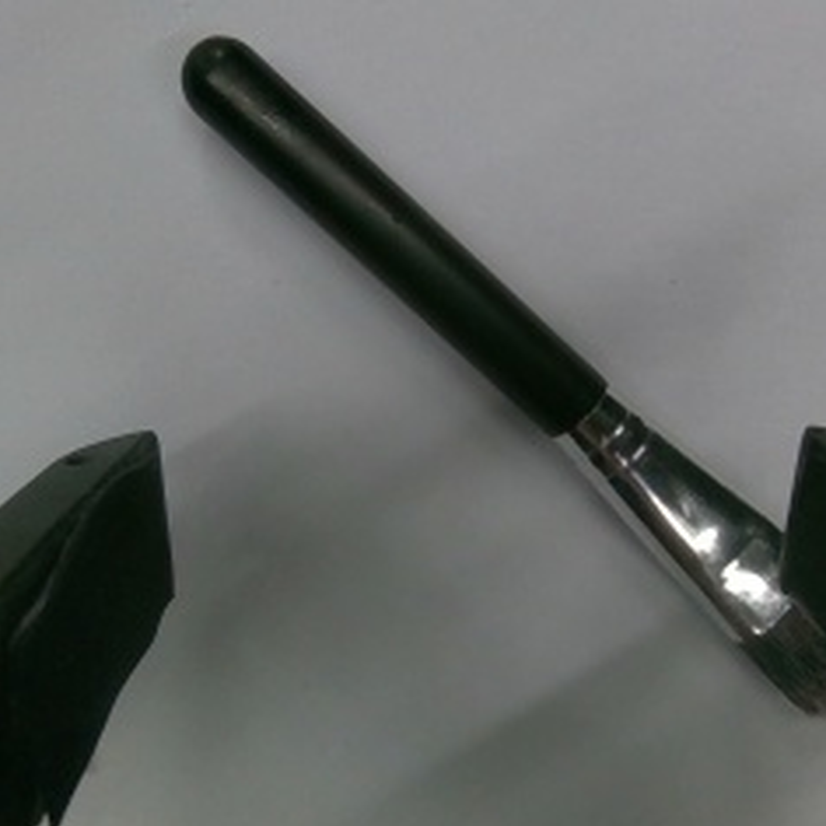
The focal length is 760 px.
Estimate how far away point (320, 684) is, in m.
0.12
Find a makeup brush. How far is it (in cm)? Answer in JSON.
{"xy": [708, 533], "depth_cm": 11.6}
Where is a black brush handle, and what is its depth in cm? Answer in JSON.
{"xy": [246, 99], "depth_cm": 10.3}
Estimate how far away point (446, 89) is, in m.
0.12
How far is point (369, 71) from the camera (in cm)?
11.5
